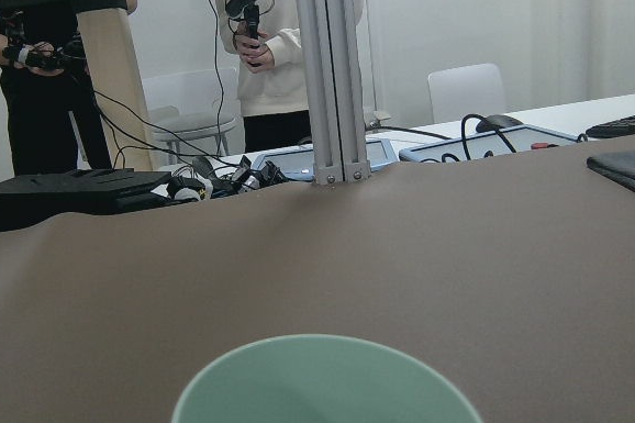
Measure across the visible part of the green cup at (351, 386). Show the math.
Actual size: about 9.4 cm
Endpoints: (187, 386), (453, 386)
Size in pixels = 453 - 187 = 266 px
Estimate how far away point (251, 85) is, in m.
1.544
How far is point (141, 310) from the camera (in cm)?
39.7
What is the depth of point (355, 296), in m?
0.375
